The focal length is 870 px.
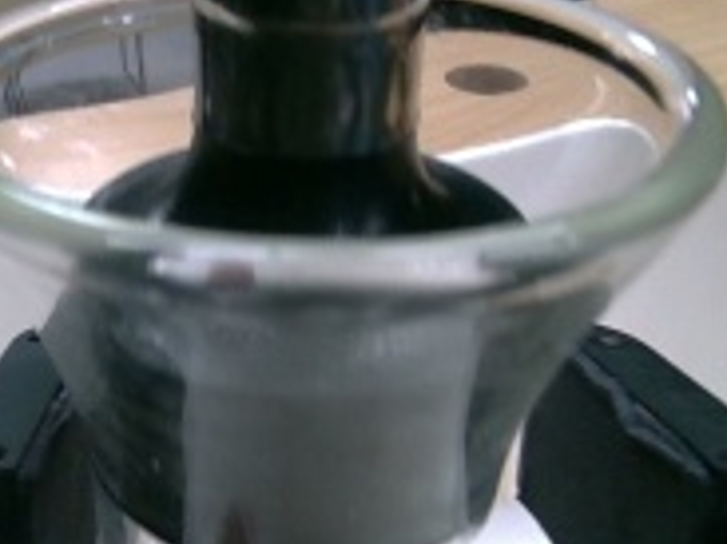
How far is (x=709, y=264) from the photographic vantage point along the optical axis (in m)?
0.19

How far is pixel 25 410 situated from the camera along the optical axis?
0.07 metres

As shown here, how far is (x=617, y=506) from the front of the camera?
0.278ft

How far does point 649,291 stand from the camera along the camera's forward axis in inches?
8.16

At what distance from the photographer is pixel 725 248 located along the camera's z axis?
0.620 ft

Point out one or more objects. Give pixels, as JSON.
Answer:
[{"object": "black stopper", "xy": [303, 29]}, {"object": "clear glass flask", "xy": [315, 426]}]

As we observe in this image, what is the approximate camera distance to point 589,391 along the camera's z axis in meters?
0.09

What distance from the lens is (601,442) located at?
0.286 ft

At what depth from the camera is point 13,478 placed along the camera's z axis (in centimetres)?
6.6

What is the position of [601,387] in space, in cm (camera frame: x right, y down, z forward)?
(2.3, 1.1, 8.8)
